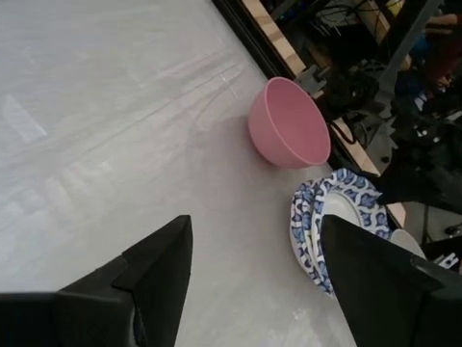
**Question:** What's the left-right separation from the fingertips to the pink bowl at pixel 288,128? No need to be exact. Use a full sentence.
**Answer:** I need to move sideways to line up with the pink bowl at pixel 288,128, and the move is 91 mm to the right.

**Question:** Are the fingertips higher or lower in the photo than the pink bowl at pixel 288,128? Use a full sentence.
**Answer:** The fingertips are lower in the photo.

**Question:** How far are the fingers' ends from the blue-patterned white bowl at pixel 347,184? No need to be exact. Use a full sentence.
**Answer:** The distance from the fingertips to the blue-patterned white bowl at pixel 347,184 is 432 mm.

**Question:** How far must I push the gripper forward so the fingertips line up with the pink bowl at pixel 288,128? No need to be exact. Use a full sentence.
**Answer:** In the gripper's forward direction, the gap from the tips to the pink bowl at pixel 288,128 measures 432 mm.

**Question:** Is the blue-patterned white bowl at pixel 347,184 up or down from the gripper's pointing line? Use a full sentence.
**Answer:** In the gripper frame, the vertical direction toward the blue-patterned white bowl at pixel 347,184 is down.

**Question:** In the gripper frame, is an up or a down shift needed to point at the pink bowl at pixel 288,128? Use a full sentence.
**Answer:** In the gripper frame, pointing straight at the pink bowl at pixel 288,128 requires the gripper to move down.

